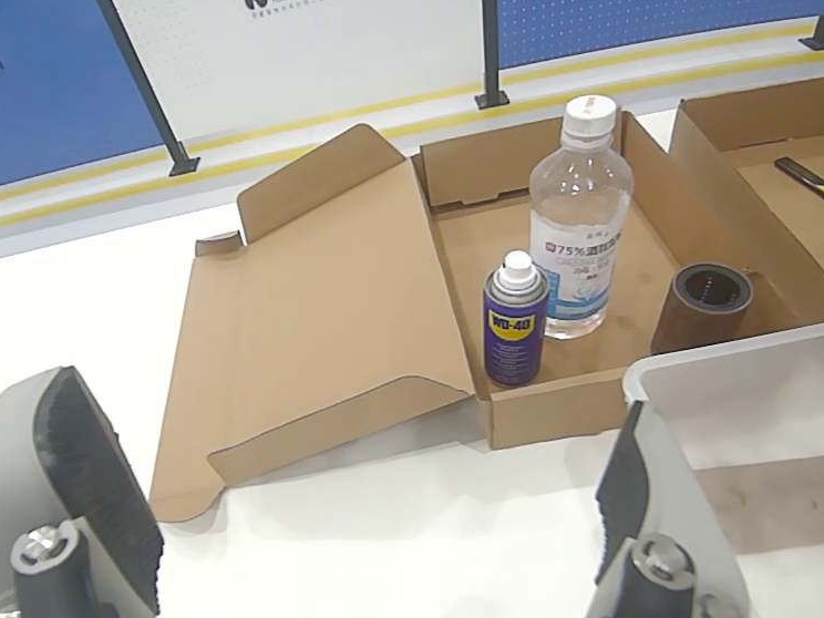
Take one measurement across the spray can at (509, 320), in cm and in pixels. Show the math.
True size ≈ 4.1 cm
Opposite edges: (484, 320), (545, 320)
Size in pixels = 545 - 484 = 61 px
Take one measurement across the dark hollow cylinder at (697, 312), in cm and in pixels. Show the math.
True size ≈ 5.1 cm
Opposite edges: (665, 302), (740, 327)
Size in pixels = √((740 - 665)² + (327 - 302)²) = 79 px
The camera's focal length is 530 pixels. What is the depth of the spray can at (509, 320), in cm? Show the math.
Distance from the camera = focal length × true size / size in pixels = 530 × 4.1 / 61 = 35.6 cm
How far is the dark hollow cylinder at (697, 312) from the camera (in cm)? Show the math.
Distance from the camera = focal length × true size / size in pixels = 530 × 5.1 / 79 = 34.2 cm
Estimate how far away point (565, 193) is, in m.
0.346
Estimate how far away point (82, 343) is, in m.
0.566
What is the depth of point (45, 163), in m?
2.584
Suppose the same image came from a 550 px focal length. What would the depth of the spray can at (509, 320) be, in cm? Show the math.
Distance from the camera = focal length × true size / size in pixels = 550 × 4.1 / 61 = 37.0 cm
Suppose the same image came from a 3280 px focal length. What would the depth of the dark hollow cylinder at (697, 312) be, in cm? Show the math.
Distance from the camera = focal length × true size / size in pixels = 3280 × 5.1 / 79 = 211.7 cm
